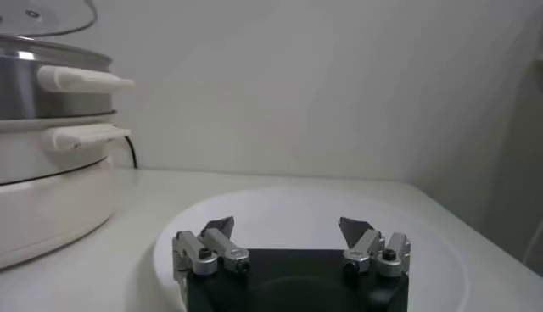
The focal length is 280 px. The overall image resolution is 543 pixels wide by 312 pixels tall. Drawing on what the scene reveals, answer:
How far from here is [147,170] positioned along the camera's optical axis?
644mm

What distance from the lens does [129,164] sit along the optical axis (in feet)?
2.153

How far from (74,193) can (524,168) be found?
2.793 ft

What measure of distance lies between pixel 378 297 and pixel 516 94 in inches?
26.78

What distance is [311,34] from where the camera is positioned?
1.883 feet

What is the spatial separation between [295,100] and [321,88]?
0.060 metres

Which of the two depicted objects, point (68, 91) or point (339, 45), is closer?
point (68, 91)

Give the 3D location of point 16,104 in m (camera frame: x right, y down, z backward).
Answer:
(-0.238, -0.048, -0.254)

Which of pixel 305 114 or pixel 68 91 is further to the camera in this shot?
pixel 305 114

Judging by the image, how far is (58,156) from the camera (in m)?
0.294

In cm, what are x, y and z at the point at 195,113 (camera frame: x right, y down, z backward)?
(-17.8, -9.9, -62.4)

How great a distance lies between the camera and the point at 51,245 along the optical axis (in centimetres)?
29.4

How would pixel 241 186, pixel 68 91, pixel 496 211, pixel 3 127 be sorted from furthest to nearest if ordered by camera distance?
pixel 496 211
pixel 241 186
pixel 68 91
pixel 3 127

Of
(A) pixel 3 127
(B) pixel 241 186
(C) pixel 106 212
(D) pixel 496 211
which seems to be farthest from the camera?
(D) pixel 496 211

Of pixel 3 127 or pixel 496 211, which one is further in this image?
pixel 496 211

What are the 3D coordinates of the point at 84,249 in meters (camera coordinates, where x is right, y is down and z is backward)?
(-0.219, 0.106, -0.316)

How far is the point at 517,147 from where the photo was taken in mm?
611

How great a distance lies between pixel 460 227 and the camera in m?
0.414

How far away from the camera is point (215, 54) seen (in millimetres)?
594

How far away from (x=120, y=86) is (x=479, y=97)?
676mm

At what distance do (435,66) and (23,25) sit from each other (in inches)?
35.34

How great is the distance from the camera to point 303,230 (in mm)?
387

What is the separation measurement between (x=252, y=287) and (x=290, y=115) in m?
0.510
